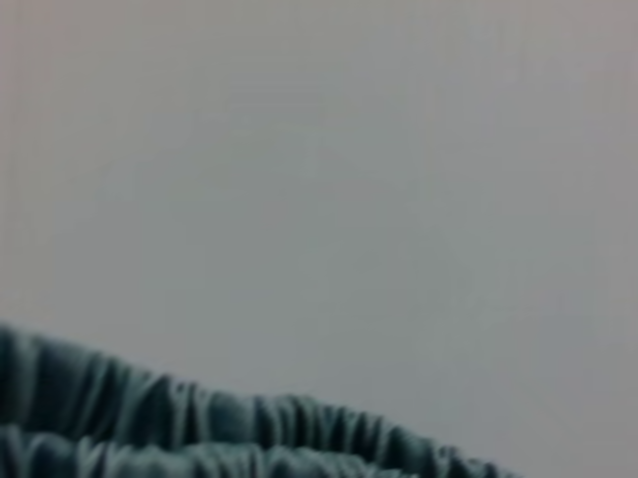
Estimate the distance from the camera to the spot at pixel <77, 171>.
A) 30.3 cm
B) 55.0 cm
B
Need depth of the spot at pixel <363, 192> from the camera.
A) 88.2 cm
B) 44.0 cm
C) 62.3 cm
B
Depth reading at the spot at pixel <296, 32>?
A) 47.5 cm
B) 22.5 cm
A
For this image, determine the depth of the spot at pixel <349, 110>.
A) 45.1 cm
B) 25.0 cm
A
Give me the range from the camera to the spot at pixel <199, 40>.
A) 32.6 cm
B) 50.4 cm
B
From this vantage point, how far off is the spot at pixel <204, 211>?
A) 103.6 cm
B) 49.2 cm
B
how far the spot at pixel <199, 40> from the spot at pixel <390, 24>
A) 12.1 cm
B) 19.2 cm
A
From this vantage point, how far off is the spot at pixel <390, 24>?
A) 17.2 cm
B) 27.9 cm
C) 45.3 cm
C
